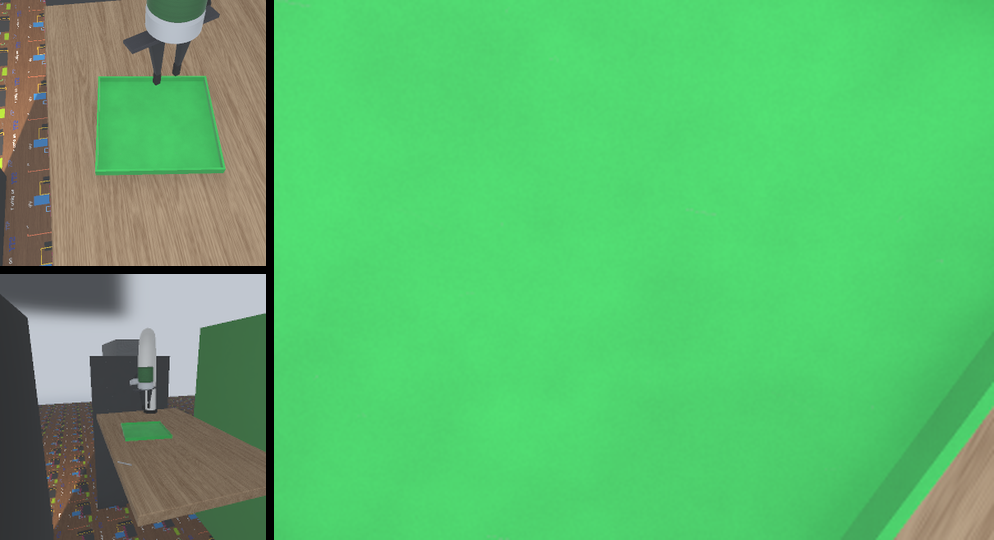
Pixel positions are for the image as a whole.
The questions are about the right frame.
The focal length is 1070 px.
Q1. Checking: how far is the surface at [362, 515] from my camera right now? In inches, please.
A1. Somewhere near 9.9 in.

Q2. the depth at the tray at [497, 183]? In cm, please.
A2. Roughly 21.9 cm from the viewpoint.

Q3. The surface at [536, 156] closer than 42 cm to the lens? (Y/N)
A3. Y

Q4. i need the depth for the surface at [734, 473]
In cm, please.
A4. Somewhere near 25.1 cm.

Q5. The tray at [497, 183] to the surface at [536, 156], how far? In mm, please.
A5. Roughly 10 mm.

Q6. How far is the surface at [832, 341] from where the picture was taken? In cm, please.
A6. The depth is 23.8 cm.

